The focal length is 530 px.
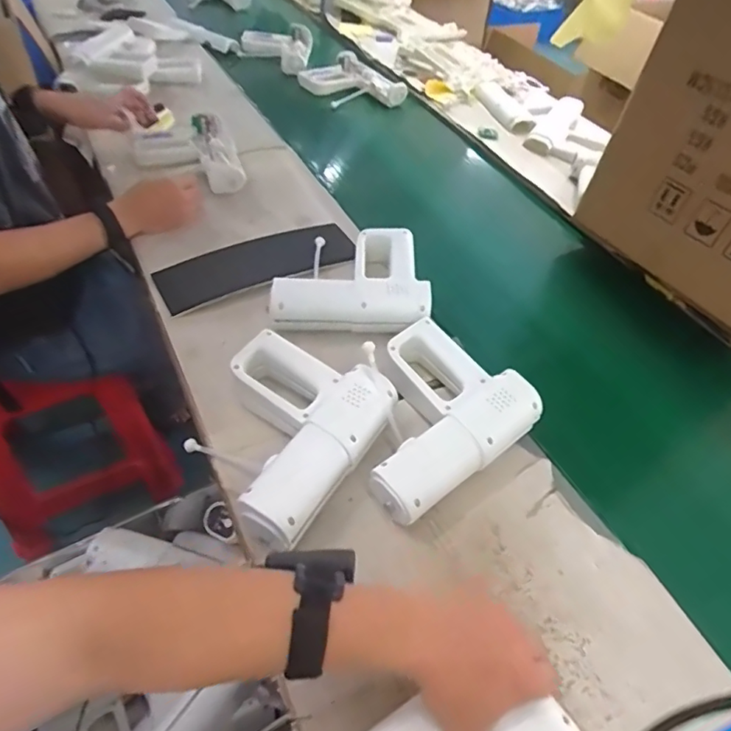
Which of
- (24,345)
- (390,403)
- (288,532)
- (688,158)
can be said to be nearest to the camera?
(288,532)

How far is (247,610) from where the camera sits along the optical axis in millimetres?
353

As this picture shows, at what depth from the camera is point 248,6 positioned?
77.30 inches

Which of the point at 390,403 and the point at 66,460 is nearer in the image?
the point at 390,403

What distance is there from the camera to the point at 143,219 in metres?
0.818

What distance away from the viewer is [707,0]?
0.663 meters

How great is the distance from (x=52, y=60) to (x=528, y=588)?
1365 millimetres

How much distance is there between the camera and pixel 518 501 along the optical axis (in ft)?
1.854

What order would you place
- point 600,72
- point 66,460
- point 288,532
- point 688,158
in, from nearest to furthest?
point 288,532, point 688,158, point 66,460, point 600,72

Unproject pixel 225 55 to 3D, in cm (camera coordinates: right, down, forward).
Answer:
(-38.5, -85.4, 145.8)

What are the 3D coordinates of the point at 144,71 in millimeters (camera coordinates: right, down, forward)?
(-456, -608, 1093)

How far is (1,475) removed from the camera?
101.9 centimetres

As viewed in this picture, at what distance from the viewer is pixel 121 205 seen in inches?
31.22

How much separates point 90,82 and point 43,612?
1.171 m

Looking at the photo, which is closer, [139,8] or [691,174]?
[691,174]

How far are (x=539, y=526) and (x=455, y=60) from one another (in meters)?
1.322

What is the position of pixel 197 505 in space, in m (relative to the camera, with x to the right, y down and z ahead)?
(-0.291, 0.241, 0.915)

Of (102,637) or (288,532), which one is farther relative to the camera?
(288,532)

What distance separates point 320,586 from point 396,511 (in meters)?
0.170

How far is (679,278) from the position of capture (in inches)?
31.45

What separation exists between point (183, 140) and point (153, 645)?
0.921 meters

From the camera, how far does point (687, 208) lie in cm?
73.9

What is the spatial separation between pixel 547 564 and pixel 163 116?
3.474ft
